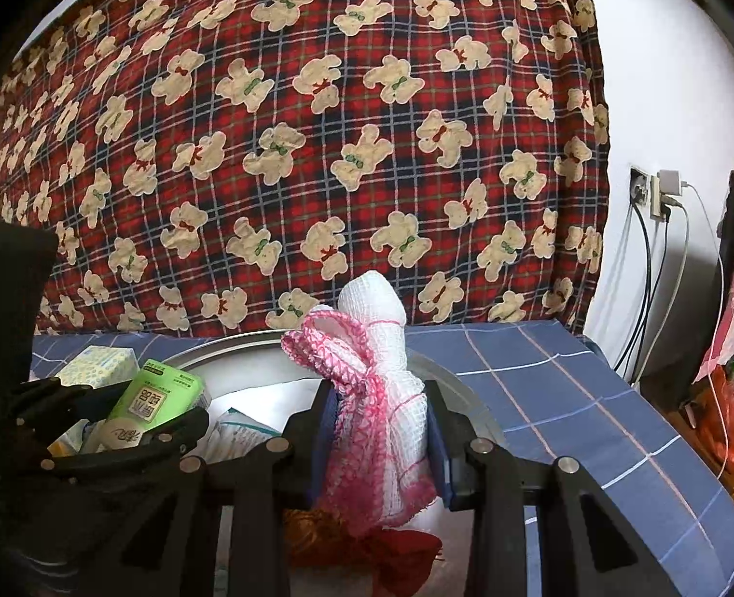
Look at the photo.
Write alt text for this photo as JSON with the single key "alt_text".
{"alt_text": "A black gripper around a white and pink cloth bundle over a round tray, with a teddy bear patterned plaid curtain behind"}
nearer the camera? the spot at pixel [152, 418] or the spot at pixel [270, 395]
the spot at pixel [152, 418]
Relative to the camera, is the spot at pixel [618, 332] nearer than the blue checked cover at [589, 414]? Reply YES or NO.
NO
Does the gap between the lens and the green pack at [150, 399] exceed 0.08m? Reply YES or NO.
YES
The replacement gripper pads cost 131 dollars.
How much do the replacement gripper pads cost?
The replacement gripper pads cost 131 dollars.
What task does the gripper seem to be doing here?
It seems to be picking up or placing a tied bundle of cloth at a round tray.
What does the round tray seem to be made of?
Shiny metal
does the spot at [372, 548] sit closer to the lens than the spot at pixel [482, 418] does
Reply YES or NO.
YES
